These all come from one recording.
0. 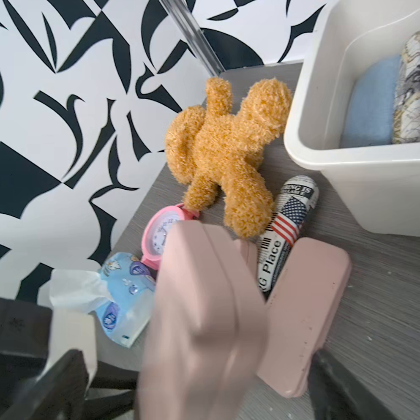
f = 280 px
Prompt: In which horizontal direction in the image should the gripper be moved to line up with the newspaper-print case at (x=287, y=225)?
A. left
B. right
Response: B. right

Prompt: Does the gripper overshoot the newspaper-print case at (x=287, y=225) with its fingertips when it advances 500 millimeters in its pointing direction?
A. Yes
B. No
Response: A. Yes

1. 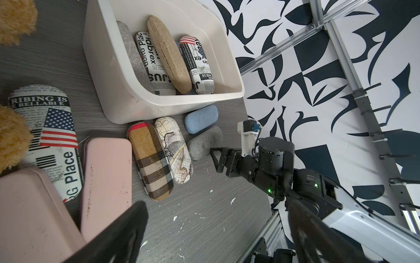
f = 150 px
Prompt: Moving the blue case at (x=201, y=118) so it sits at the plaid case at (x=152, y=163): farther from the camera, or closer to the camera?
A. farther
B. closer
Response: B. closer

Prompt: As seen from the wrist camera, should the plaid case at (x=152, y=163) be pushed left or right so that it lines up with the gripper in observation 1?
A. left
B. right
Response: B. right

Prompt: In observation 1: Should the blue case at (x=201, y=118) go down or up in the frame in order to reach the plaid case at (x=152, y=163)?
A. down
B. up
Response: A. down

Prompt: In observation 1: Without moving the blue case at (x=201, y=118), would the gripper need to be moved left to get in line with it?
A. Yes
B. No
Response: A. Yes

